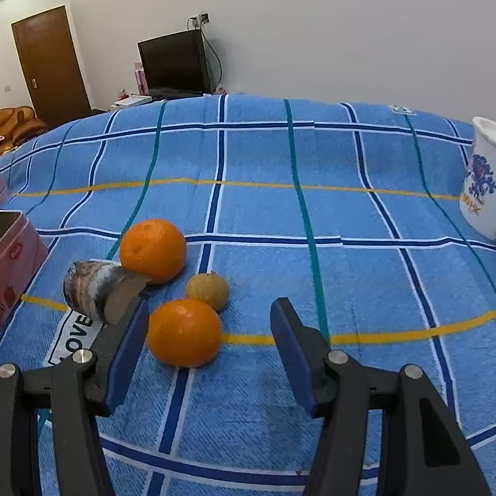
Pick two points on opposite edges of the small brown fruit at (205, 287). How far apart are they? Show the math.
Real span ≈ 2.5 cm
Opposite edges: (189, 280), (229, 298)
Apparent span = √((229 − 189)² + (298 − 280)²) = 44 px
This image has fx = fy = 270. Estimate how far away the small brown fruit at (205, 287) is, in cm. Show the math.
Distance from the camera = focal length × real span / apparent span = 270 × 2.5 / 44 = 15.3 cm
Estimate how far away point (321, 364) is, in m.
0.07
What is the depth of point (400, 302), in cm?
13.9
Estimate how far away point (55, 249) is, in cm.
22.9
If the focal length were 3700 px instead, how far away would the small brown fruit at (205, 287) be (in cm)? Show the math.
Distance from the camera = focal length × real span / apparent span = 3700 × 2.5 / 44 = 210.2 cm
